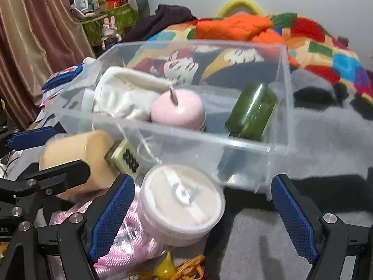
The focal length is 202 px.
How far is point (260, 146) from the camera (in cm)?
12.6
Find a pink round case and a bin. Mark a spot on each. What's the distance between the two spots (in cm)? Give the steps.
Pink round case: at (177, 108), depth ~ 20.5 cm
Bin: at (237, 143), depth ~ 13.0 cm
Difference in the image plane ~ 5.5 cm
Depth difference = 20.5 - 13.0 = 7.5 cm
Straight-line distance = sqrt(difference in the image plane**2 + depth difference**2) = sqrt(5.5**2 + 7.5**2) = 9.3 cm
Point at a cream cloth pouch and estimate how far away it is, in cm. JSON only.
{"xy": [127, 95], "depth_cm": 23.4}
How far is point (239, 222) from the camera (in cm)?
15.8
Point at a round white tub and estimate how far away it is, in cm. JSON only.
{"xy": [182, 201], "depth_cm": 13.6}
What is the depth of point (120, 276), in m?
0.12
